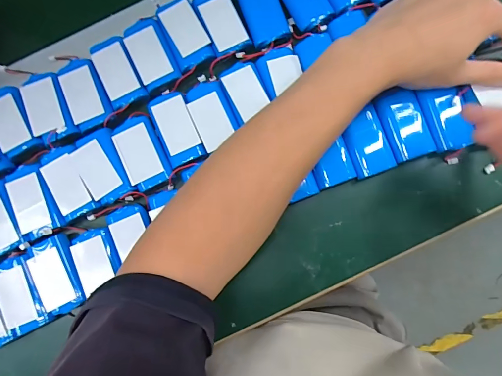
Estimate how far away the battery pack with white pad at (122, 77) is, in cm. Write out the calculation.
Endpoints: (102, 42), (130, 102)
Actual size ≈ 6.3 cm
Size in the image = sqrt((130 - 102)^2 + (102 - 42)^2) = 66 px
Focal length ≈ 330 px
Distance from the camera = focal length * actual size / size in the image = 330 * 6.3 / 66 = 31.5 cm
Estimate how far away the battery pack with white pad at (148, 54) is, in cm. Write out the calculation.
Endpoints: (137, 22), (165, 83)
Actual size ≈ 6.4 cm
Size in the image = sqrt((165 - 137)^2 + (83 - 22)^2) = 67 px
Distance from the camera = focal length * actual size / size in the image = 330 * 6.4 / 67 = 31.5 cm
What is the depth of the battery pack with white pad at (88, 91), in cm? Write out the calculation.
Endpoints: (70, 61), (97, 125)
Actual size ≈ 6.6 cm
Size in the image = sqrt((97 - 70)^2 + (125 - 61)^2) = 69 px
Distance from the camera = focal length * actual size / size in the image = 330 * 6.6 / 69 = 31.6 cm
